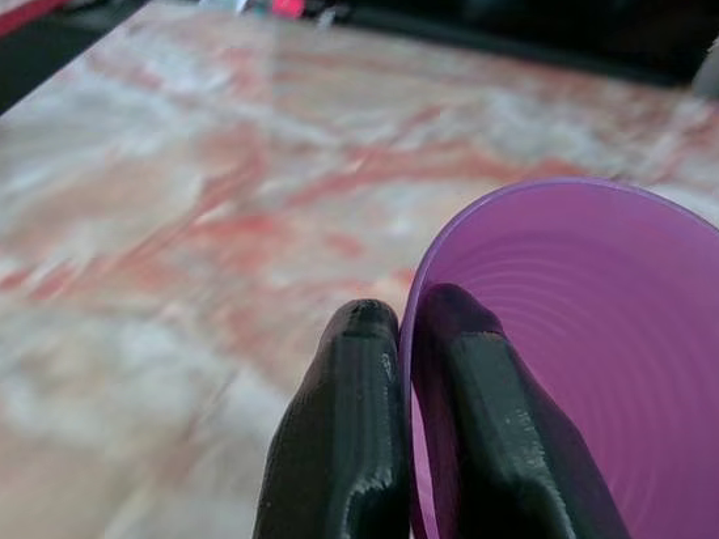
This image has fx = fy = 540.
Operator: Which is closest to the camera between the spot at pixel (541, 237) and the spot at pixel (494, 60)?
Robot: The closer one is the spot at pixel (541, 237).
Operator: how far apart the spot at pixel (665, 276) and the spot at pixel (541, 237)
Roughly is fine.
Robot: Estimated: 1 inch.
Operator: Could you tell me how far apart the spot at pixel (494, 60) and the spot at pixel (88, 96) really are? Roughly is fine.
Robot: Roughly 22 inches in a straight line.
